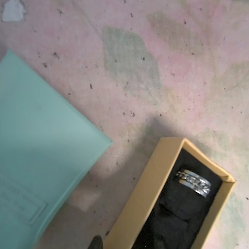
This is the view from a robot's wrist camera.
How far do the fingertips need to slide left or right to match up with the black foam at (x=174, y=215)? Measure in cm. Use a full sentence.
The left/right displacement of the black foam at (x=174, y=215) relative to the tool tip is 2.7 cm to the right.
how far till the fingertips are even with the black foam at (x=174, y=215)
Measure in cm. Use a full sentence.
Only counting the approach direction, the black foam at (x=174, y=215) is forward of the fingertip plane by 0.8 cm.
